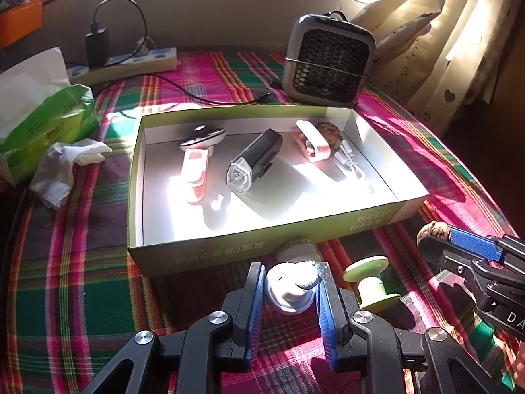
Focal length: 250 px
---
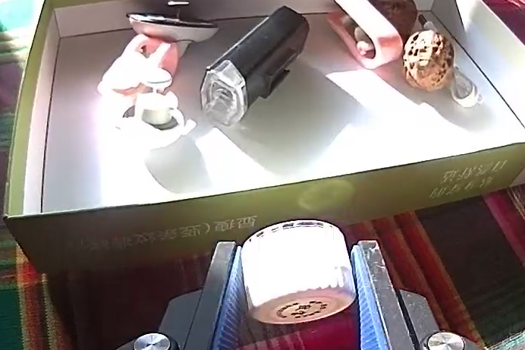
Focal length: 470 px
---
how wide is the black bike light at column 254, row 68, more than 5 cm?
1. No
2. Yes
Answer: 1.
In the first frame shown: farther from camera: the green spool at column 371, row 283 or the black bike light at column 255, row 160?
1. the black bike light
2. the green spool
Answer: 1.
